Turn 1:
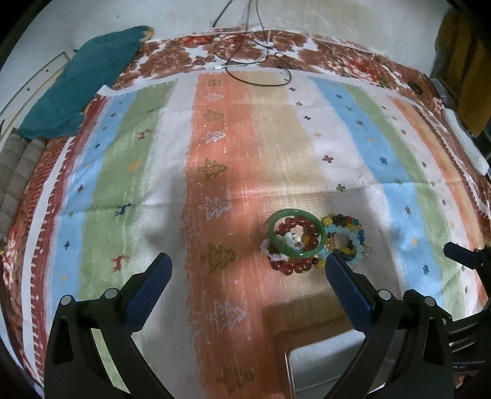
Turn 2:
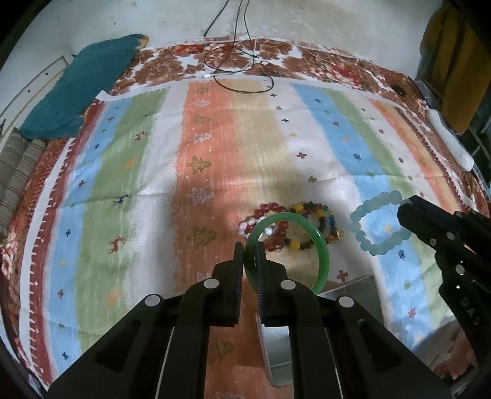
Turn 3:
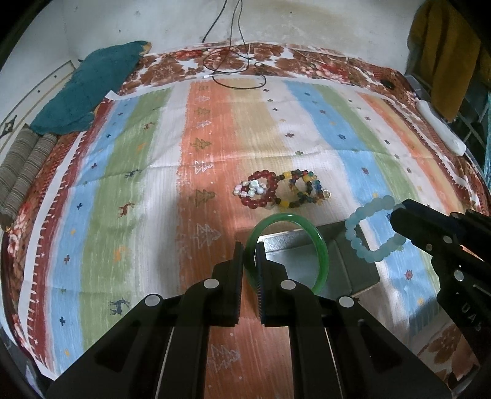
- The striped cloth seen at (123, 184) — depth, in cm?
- About 29.8 centimeters from the camera.
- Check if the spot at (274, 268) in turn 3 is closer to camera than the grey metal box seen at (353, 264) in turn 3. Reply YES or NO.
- YES
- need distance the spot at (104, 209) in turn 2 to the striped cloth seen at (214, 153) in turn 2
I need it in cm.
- Approximately 22.5 centimeters.
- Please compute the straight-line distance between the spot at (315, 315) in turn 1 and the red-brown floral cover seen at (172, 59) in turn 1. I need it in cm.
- About 77.8 centimeters.
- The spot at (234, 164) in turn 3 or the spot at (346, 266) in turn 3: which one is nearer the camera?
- The spot at (346, 266) in turn 3 is closer to the camera.
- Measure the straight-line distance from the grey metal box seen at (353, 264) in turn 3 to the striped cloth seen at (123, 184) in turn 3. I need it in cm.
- 40.2 centimeters or so.
